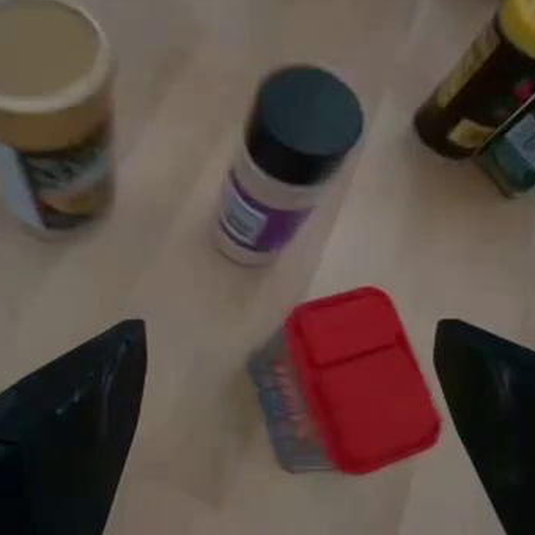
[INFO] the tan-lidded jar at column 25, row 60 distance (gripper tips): 14.2 centimeters
